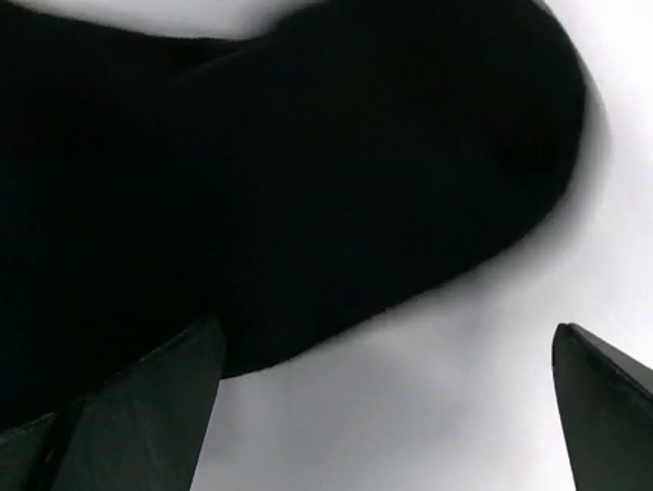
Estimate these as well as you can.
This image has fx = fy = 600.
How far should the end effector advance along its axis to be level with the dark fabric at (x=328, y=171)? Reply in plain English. Depth-wise, along the approach, the dark fabric at (x=328, y=171) lies in front of the fingers by 2.4 cm.
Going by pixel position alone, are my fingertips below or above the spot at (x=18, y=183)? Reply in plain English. The fingertips appear below the spot at (x=18, y=183) in the image.
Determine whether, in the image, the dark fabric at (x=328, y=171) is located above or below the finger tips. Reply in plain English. The dark fabric at (x=328, y=171) appears above the finger tips in the image.
